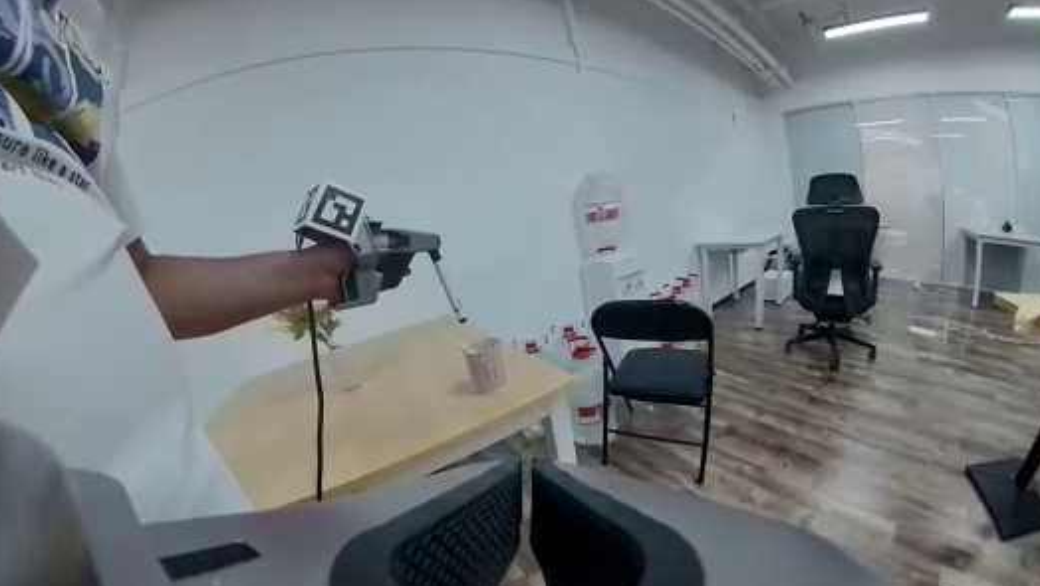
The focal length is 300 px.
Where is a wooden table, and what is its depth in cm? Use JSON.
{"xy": [388, 408], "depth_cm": 63.1}
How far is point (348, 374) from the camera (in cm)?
76.8
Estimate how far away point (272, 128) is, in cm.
94.7
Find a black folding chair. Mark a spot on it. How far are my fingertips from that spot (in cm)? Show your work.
Where the fingertips would meet: pixel (509, 454), depth: about 10.7 cm
Black folding chair: pixel (663, 362), depth: about 129.5 cm
Ahead = object depth - fingertip depth = 129.5 - 10.7 = 118.8 cm
Right of the fingertips: about 62.9 cm
Down from the fingertips: about 17.0 cm
Distance = sqrt(ahead^2 + right^2 + down^2) = sqrt(118.8^2 + 62.9^2 + 17.0^2) = 135.5 cm
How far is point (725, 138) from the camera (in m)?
2.672
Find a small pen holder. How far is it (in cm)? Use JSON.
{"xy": [485, 368], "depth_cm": 61.7}
